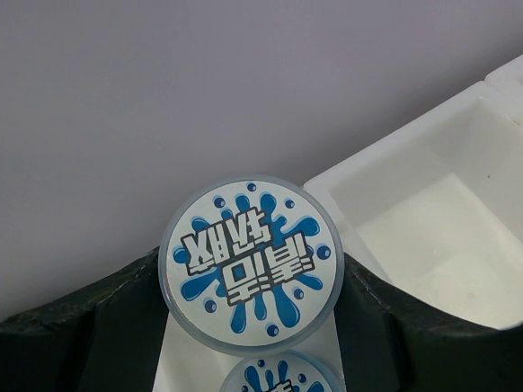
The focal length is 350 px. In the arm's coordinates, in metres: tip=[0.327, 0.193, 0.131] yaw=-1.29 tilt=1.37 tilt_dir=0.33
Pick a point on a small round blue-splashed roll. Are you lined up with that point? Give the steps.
Small round blue-splashed roll: pixel (252, 260)
Where the gripper would land, going straight down: (252, 258)
Gap right in the picture: about 0.009 m
Gap up in the picture: about -0.014 m
Picture right, in the arm's axes = (cos(yaw), sin(yaw)) = (cos(-1.29), sin(-1.29)) = (0.277, -0.961)
Picture up, in the arm's axes = (-sin(yaw), cos(yaw)) = (0.961, 0.277)
Move = gap right * picture right + gap up * picture up = 0.009 * (0.277, -0.961) + (-0.014) * (0.961, 0.277) = (-0.011, -0.013) m
Goal = tip + move = (0.327, 0.193) + (-0.011, -0.013) = (0.316, 0.180) m
Length of the move = sqrt((-0.011)^2 + (-0.013)^2) = 0.017 m
Lined up (within 0.02 m)? 0.017 < 0.02, so yes
